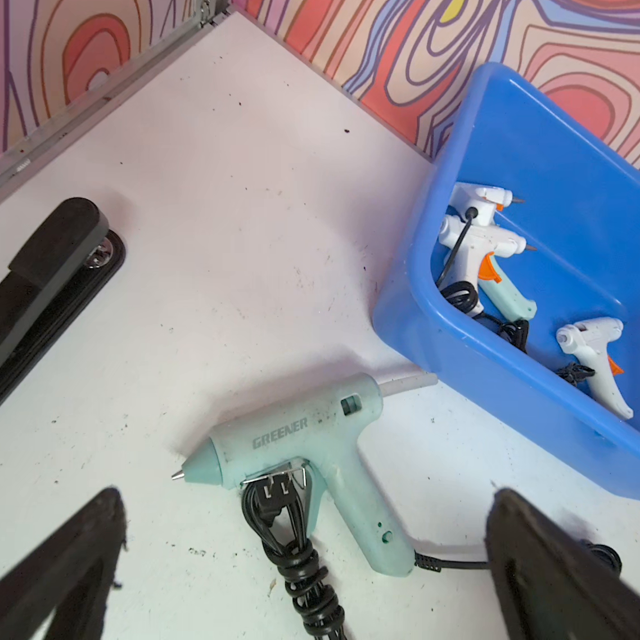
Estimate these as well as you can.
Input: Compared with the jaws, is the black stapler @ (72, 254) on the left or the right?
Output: Left.
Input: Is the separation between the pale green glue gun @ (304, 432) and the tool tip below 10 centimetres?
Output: No.
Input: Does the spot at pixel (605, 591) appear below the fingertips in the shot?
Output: Yes.
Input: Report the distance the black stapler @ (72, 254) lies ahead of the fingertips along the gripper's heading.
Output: 17.3 centimetres.
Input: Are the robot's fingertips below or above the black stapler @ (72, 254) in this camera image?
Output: Below.
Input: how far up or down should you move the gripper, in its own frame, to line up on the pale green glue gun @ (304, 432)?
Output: Down by 12.5 centimetres.
